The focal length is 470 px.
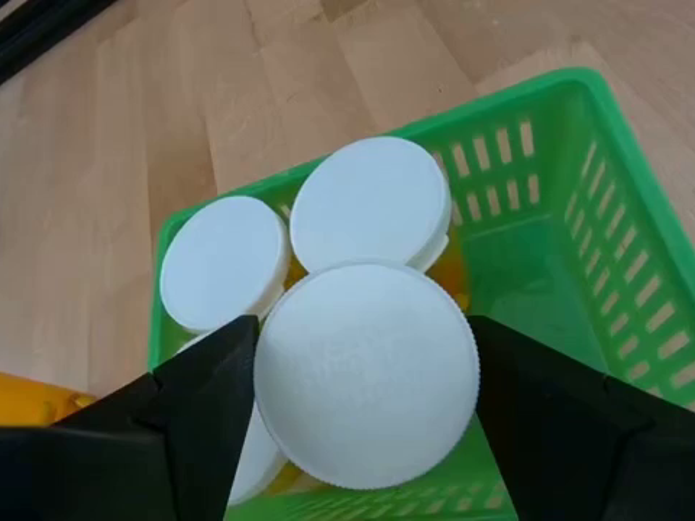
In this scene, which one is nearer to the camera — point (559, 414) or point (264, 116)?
point (559, 414)

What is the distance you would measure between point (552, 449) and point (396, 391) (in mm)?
27

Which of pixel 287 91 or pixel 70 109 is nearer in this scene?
pixel 287 91

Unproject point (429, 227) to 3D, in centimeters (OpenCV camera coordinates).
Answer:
(2.0, -0.8, 11.7)

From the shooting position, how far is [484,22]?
235mm

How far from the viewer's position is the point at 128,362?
0.228 m

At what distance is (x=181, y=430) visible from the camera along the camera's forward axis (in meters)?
0.065

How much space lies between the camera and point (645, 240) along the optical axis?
0.117 metres

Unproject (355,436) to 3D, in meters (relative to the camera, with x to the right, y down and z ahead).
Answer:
(0.001, 0.033, 0.087)

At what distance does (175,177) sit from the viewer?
0.278m

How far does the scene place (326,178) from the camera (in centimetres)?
13.5

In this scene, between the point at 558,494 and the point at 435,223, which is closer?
the point at 558,494

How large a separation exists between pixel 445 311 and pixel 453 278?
0.276 feet

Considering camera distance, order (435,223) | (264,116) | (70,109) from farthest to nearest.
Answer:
(70,109), (264,116), (435,223)

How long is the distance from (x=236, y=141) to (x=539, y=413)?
231 millimetres

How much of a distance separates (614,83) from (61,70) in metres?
0.442

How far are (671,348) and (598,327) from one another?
0.040 m

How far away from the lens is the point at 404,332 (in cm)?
9.0

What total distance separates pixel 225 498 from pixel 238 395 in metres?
0.018

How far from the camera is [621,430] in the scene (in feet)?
0.210

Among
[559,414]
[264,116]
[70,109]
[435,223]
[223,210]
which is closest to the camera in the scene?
[559,414]

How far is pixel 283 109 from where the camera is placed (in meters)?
0.265

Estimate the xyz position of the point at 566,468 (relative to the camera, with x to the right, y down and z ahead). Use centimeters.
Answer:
(3.5, 3.3, 7.7)
